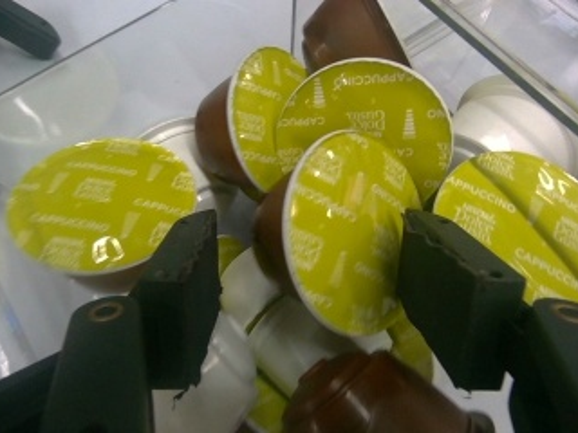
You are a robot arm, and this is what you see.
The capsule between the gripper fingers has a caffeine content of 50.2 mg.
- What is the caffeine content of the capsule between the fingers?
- Its caffeine content is 50.2 mg.
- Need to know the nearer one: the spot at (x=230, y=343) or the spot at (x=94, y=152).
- When the spot at (x=230, y=343) and the spot at (x=94, y=152) are compared by distance to the camera, the closer is the spot at (x=230, y=343).
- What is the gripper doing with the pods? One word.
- Grasping
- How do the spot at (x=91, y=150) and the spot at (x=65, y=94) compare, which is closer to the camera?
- Of the spot at (x=65, y=94) and the spot at (x=91, y=150), the one nearer the lens is the spot at (x=91, y=150).
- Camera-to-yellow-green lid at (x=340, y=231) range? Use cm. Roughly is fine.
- The camera is separated from the yellow-green lid at (x=340, y=231) by 9 cm.
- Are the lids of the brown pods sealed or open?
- The lids look sealed.
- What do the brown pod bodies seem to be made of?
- They seem to be made of plastic.
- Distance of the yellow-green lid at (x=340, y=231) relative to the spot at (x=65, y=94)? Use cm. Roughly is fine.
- The yellow-green lid at (x=340, y=231) lies at a distance from the spot at (x=65, y=94) of about 21 cm.
